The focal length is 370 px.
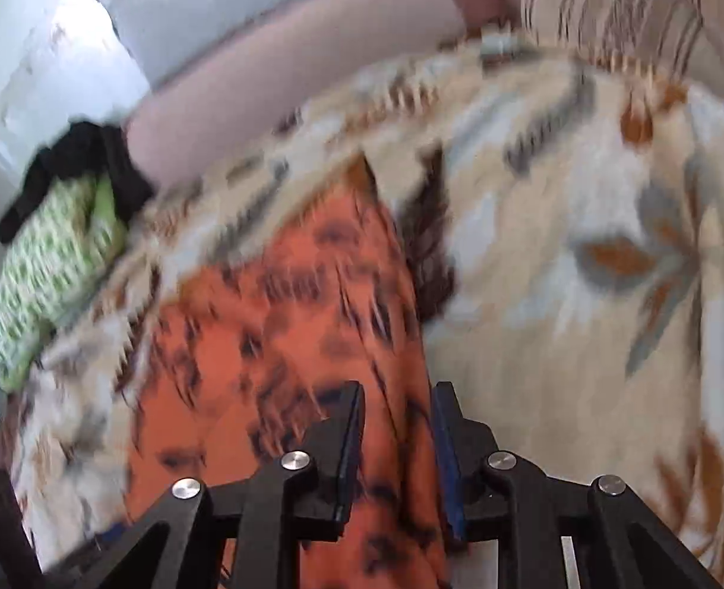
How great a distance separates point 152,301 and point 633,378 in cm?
51.7

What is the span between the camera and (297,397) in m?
0.188

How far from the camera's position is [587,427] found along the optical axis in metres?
0.152

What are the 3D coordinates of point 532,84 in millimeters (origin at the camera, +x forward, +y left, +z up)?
(351, -199, 255)

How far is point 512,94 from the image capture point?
35.0cm

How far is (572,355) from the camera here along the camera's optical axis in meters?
0.180

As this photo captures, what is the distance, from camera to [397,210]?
0.322 m

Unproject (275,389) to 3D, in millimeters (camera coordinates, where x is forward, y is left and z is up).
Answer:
(202, 50, -54)

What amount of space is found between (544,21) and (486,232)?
412mm

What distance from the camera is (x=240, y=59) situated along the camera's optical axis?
49.7cm

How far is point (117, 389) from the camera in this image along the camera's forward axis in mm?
370

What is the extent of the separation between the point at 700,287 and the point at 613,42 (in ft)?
1.138

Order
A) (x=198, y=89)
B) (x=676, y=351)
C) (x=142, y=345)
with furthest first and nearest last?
1. (x=198, y=89)
2. (x=142, y=345)
3. (x=676, y=351)

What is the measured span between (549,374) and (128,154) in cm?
73.1

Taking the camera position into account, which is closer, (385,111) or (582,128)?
(582,128)

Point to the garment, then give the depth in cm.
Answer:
(279,351), 22.0 cm

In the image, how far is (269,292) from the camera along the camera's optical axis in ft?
0.887

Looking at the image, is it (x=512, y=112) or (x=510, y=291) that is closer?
(x=510, y=291)
